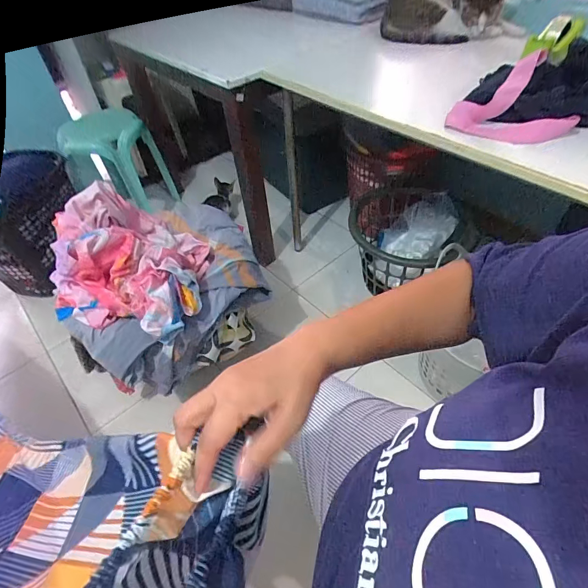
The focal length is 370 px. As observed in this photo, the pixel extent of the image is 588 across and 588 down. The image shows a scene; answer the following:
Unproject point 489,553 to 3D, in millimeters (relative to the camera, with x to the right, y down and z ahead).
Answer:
(98, 130, 187)

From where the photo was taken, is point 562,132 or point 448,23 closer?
point 562,132

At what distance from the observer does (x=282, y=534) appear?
887 millimetres

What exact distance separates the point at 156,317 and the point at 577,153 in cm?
88.8

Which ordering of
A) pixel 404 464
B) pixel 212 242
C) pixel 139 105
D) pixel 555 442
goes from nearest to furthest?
pixel 555 442 < pixel 404 464 < pixel 212 242 < pixel 139 105

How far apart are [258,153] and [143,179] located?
0.69 meters

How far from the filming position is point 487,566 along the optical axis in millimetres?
185

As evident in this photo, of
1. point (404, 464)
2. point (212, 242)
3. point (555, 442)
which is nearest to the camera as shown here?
point (555, 442)

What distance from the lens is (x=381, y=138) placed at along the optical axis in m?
1.12

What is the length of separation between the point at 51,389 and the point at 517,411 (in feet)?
4.60

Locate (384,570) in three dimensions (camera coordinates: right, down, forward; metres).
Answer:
(0.055, 0.168, 0.226)

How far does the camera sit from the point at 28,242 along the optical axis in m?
1.22

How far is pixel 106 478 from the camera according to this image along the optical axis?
23.70 inches

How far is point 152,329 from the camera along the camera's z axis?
2.657ft

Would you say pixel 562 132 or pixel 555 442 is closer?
pixel 555 442

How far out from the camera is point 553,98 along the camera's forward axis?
718 millimetres

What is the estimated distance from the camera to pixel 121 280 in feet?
2.85

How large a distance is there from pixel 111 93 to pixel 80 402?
3.932 feet

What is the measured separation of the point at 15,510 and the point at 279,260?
106.3cm

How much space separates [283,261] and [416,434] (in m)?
1.22

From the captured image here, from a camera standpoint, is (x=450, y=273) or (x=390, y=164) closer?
(x=450, y=273)

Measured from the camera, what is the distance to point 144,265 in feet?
2.89

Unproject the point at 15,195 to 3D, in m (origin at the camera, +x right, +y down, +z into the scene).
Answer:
(-0.888, -0.314, 1.183)
